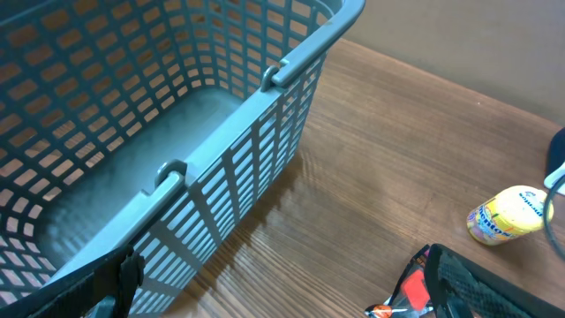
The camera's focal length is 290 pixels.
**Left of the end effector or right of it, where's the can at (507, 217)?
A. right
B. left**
A. right

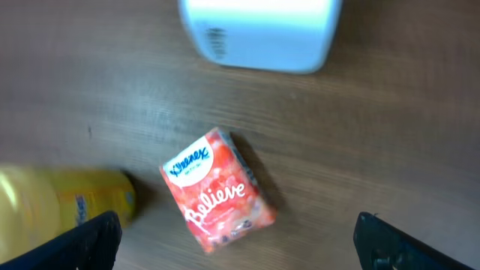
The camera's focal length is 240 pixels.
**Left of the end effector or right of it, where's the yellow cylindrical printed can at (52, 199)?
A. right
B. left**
B. left

